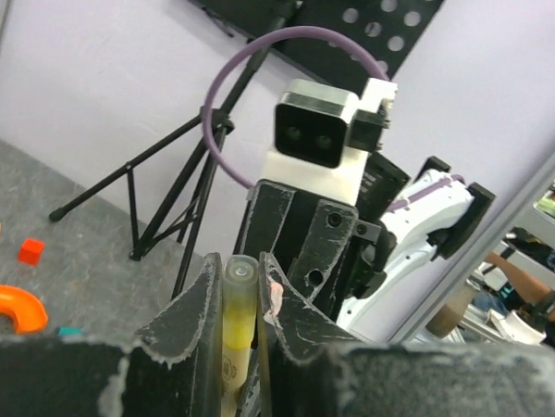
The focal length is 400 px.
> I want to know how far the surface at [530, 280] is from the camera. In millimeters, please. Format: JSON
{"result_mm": 1030}
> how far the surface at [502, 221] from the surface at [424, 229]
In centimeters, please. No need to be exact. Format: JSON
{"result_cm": 38}
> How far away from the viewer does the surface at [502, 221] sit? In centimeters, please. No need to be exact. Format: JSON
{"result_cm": 75}
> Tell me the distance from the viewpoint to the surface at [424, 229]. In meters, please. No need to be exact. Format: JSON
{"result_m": 0.45}
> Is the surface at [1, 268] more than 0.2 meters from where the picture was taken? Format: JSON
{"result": true}
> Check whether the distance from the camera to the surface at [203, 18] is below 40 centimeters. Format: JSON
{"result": false}
